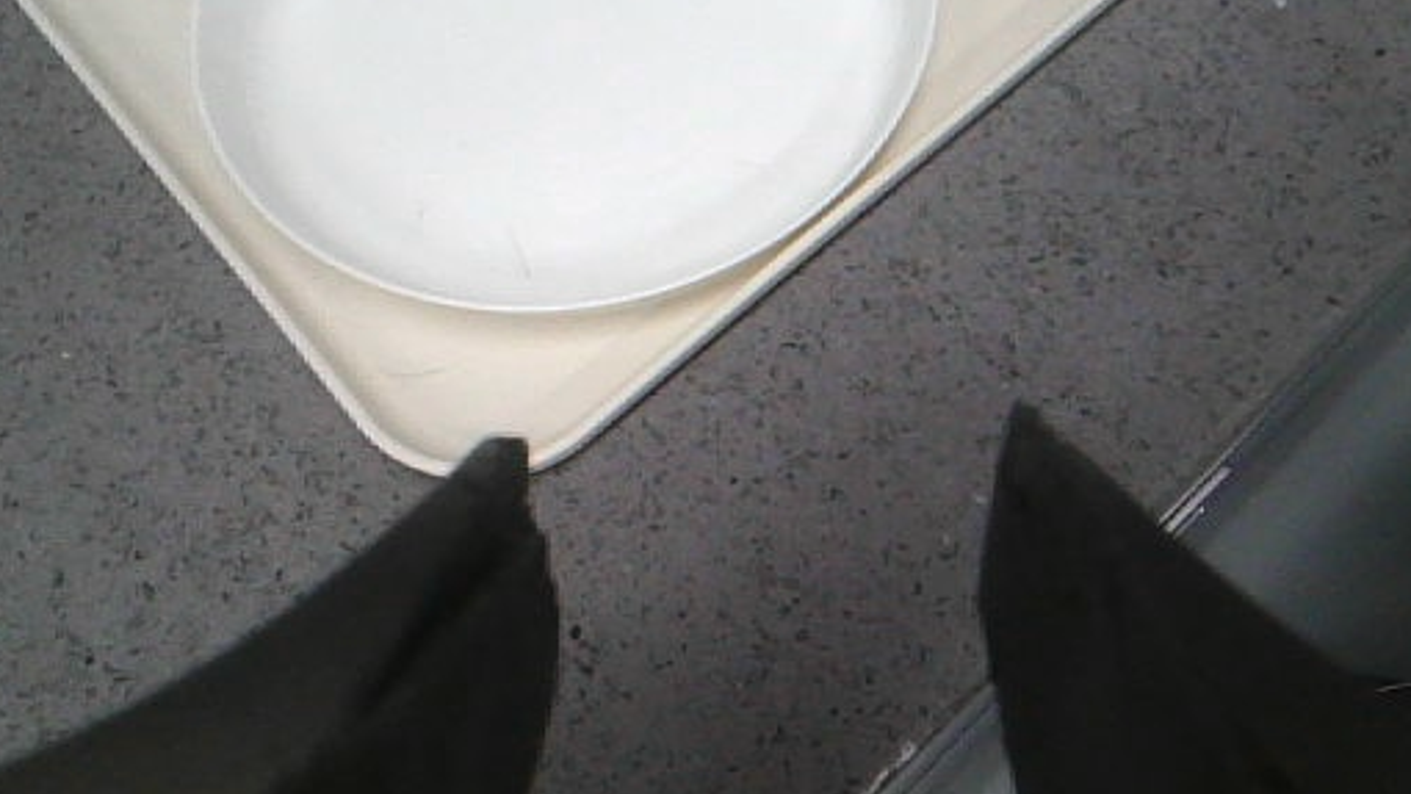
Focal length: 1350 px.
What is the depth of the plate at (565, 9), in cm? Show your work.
Actual size ≈ 18.3 cm
Edge pixels: (195, 15), (933, 15)
Size in pixels = 933 - 195 = 738 px
Distance = focal length * actual size / size in pixels = 1350 * 18.3 / 738 = 33.5 cm
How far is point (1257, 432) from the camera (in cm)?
30.1
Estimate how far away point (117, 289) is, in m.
0.324
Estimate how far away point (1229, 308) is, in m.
0.309
